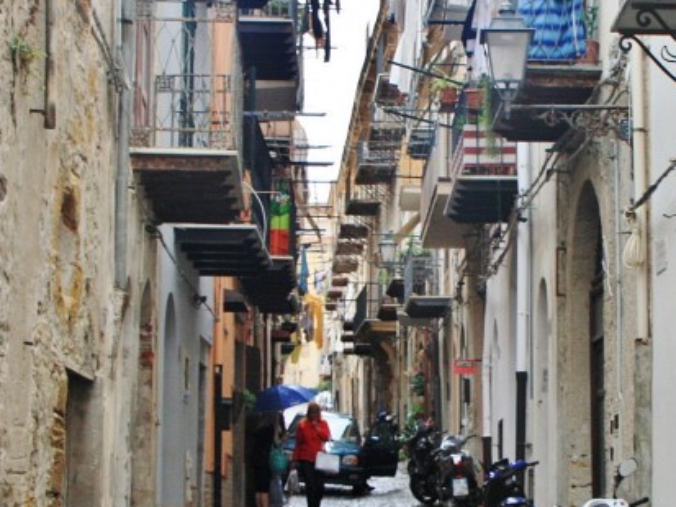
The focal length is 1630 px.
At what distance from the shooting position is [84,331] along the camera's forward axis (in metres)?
9.89

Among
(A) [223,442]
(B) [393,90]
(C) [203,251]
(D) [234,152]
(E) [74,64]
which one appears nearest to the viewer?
(E) [74,64]

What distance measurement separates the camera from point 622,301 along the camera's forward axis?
13.1 metres

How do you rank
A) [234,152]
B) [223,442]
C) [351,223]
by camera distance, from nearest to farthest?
[234,152]
[223,442]
[351,223]

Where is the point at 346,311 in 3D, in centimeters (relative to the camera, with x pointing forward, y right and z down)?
(6411, 33, 228)

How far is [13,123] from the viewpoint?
7.69m

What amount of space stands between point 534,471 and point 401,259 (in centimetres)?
1785

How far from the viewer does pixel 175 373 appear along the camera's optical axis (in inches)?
651

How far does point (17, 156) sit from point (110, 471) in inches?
141

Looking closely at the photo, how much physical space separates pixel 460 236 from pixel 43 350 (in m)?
16.6

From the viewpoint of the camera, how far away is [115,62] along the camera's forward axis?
11140 mm

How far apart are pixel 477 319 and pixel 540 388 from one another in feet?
29.3

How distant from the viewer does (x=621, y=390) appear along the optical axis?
13.1 m

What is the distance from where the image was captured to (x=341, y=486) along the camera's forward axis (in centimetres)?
2968

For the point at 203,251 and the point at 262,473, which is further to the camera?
the point at 262,473

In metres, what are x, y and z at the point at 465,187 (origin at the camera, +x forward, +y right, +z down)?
(19.33, 1.51, -0.78)

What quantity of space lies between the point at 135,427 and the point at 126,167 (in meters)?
2.22

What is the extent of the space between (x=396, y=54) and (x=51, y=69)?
1489 inches

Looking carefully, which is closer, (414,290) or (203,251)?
(203,251)

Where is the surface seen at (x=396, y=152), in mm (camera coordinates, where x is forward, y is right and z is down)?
(40705, 1471, -2493)

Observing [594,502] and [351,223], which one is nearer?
[594,502]

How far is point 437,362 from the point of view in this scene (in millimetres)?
38382

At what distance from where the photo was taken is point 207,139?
50.4 feet
